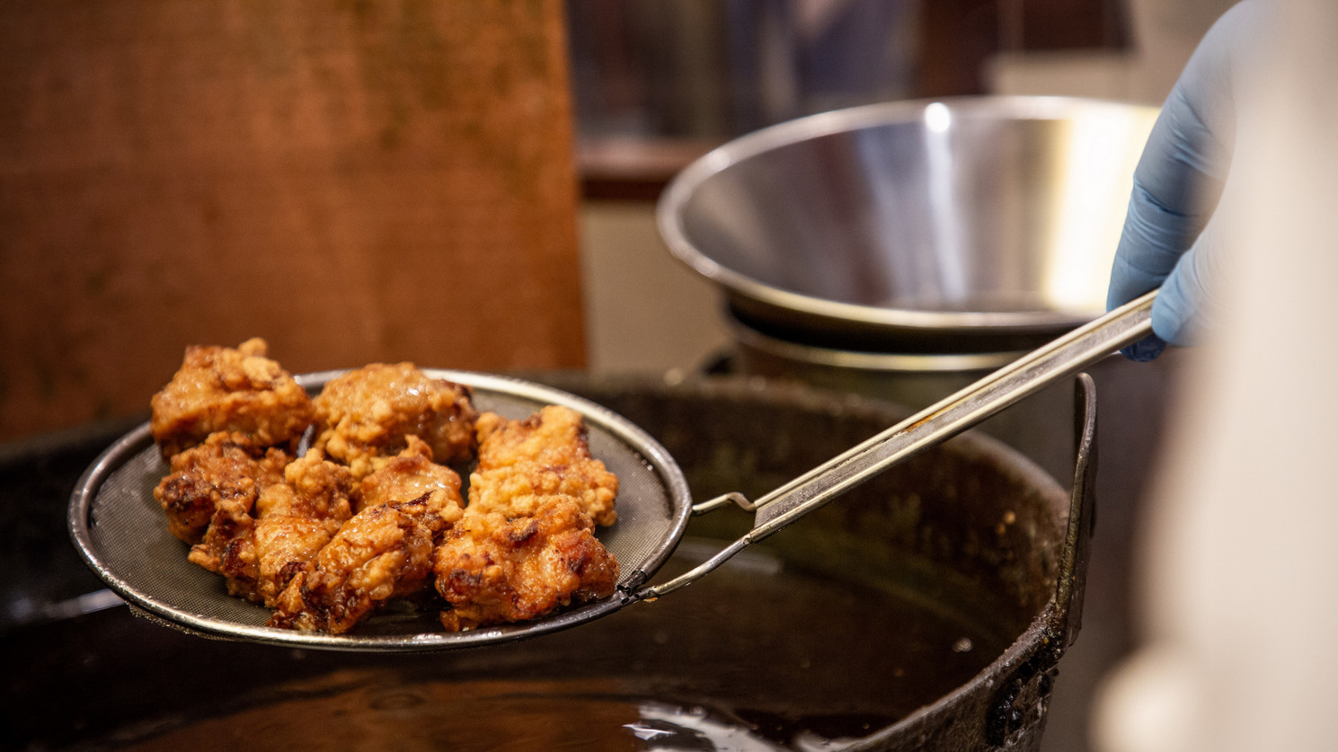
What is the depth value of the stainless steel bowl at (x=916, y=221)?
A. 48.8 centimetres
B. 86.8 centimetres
B. 86.8 centimetres
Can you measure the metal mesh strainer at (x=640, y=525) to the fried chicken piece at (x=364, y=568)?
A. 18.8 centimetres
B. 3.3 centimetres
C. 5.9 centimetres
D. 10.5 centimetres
D. 10.5 centimetres
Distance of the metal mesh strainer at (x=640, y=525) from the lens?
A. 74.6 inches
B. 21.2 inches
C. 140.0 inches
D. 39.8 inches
B. 21.2 inches
